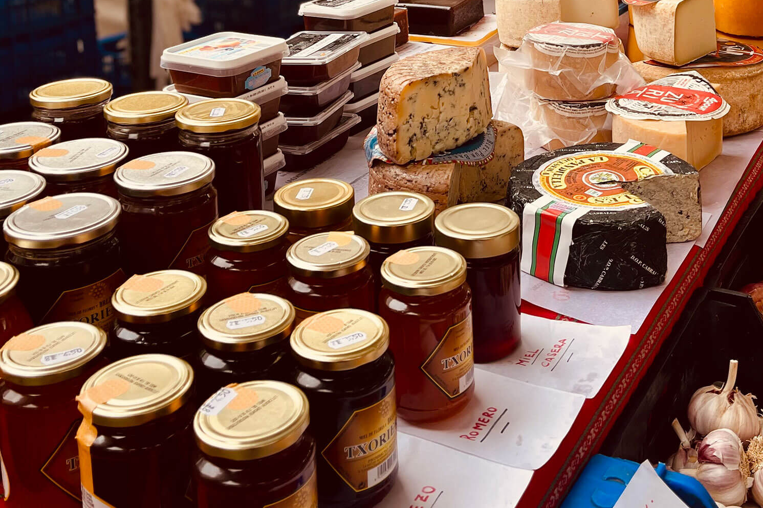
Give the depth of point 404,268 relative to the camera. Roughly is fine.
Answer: 93 centimetres
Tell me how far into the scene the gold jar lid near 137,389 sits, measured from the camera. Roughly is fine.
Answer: 81 centimetres
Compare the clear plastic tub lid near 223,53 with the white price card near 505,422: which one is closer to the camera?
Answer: The white price card
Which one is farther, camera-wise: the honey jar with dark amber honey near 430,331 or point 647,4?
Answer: Point 647,4
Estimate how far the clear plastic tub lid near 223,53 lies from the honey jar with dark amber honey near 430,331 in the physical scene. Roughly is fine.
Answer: 41 centimetres
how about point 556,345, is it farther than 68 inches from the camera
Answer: No
